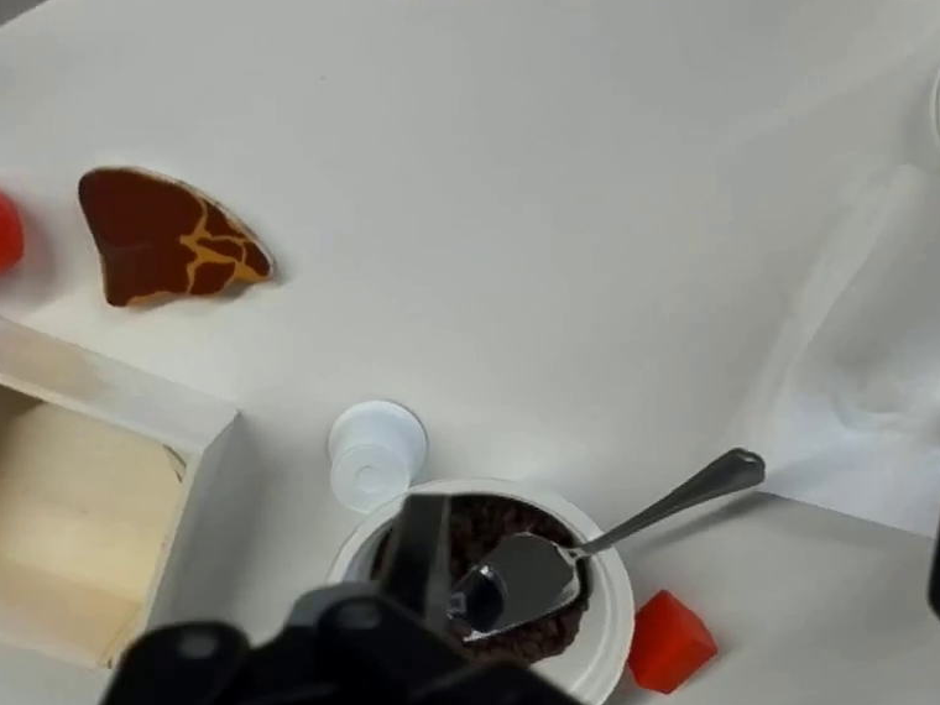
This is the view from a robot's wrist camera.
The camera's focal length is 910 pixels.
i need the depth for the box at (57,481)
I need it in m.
Estimated at 0.480 metres.
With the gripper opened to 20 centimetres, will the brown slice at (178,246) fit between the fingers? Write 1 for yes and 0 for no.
1
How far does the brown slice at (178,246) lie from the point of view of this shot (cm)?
The depth is 43.5 centimetres.
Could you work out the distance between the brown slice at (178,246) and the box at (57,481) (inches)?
Around 5.8 inches, point to point.
